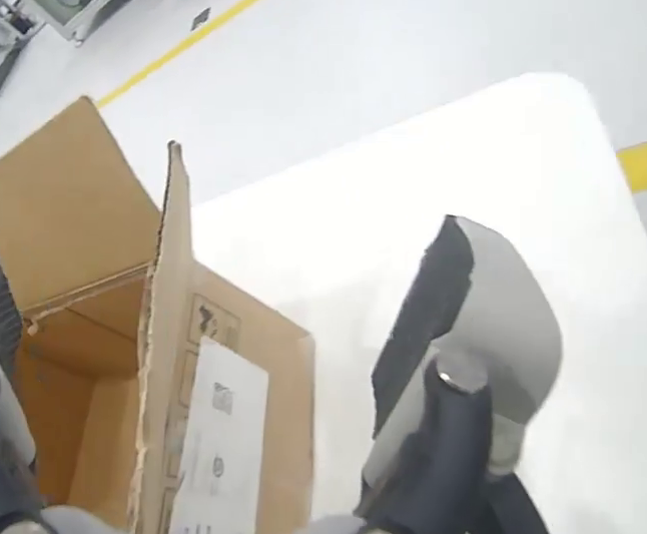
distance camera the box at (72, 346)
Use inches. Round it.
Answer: about 17 inches
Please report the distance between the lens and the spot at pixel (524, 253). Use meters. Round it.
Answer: about 0.37 meters
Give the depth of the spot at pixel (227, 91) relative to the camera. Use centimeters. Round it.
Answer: about 185 centimeters
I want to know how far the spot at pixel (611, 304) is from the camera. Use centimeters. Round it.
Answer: about 33 centimeters
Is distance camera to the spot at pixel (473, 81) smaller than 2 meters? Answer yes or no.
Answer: yes
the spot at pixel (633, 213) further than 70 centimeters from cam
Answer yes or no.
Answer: no
